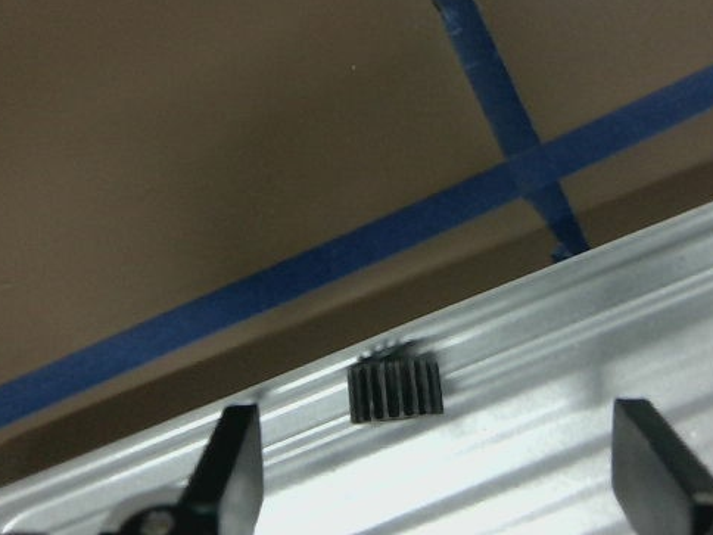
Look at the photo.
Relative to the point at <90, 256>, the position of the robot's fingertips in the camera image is lower.
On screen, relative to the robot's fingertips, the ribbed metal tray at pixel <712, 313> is higher.
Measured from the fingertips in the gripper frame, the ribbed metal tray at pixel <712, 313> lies 6.9 cm right, 2.4 cm up and 1.2 cm forward.
